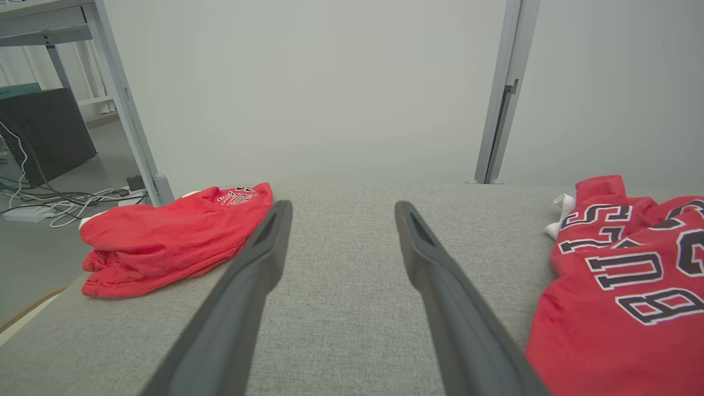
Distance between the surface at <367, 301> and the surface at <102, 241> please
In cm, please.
28.3
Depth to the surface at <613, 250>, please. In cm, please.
22.4
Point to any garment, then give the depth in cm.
<621, 285>, 21.0 cm
